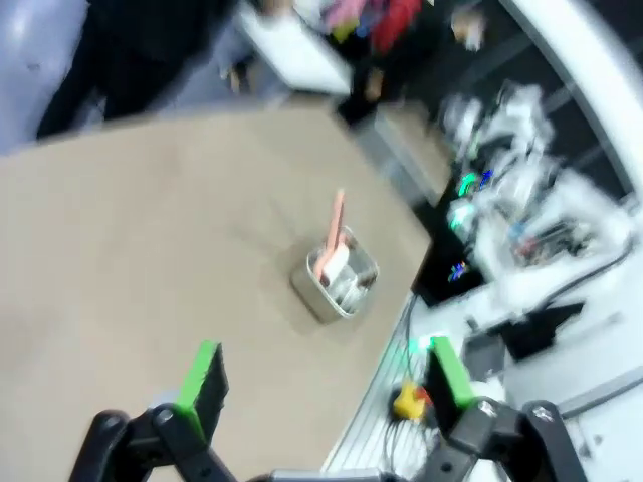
(1) Check whether the point at 475,447 lies at a greater depth than the point at 291,188. (Y/N)
Solution: N
(2) For this image, determine the depth of the point at 147,431. Answer in mm.
Solution: It's roughly 88 millimetres from the lens.
(3) how far away is the point at 434,96 from the camera in this shot
Answer in mm.
Solution: Roughly 3560 millimetres from the viewpoint.
(4) Depth estimate for the point at 271,456, please. Answer in mm.
Solution: Its depth is about 417 millimetres.
(5) In terms of distance to the camera, which is greater: the point at 284,439 or the point at 360,183?
Solution: The point at 360,183, I'd say.
(6) Estimate the true distance between the point at 475,447 and the point at 291,188. Answer in mm.
Solution: Somewhere around 699 millimetres.
